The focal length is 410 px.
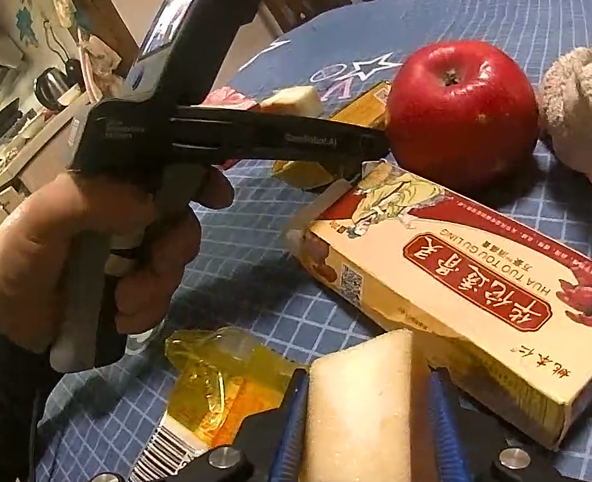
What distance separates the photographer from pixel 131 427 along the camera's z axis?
19.6 centimetres

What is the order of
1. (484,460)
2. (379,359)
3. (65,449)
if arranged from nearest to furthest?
(484,460) → (379,359) → (65,449)

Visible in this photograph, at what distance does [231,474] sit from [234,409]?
0.059 meters

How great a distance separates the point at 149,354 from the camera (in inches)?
8.98

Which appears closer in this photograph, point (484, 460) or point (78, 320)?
point (484, 460)

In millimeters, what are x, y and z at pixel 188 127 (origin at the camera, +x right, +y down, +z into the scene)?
(-40, -41, 143)

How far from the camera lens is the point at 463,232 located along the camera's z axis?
141mm

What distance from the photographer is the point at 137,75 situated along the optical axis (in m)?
0.175

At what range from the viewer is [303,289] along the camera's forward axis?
0.684 ft

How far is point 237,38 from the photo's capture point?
1701mm

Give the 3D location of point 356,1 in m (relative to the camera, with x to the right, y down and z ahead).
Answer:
(0.143, -0.693, 1.033)

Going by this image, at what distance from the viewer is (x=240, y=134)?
0.490 feet

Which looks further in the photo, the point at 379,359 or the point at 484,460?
the point at 379,359

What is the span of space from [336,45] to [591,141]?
425 mm

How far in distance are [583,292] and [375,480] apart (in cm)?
8.4

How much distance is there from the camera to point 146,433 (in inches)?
7.42

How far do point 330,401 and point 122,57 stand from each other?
1.591 m

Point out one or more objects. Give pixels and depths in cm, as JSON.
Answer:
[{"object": "white foam wedge", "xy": [365, 414], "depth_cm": 9.8}, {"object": "crinkled yellow wrapper", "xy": [218, 381], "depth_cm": 13.8}]
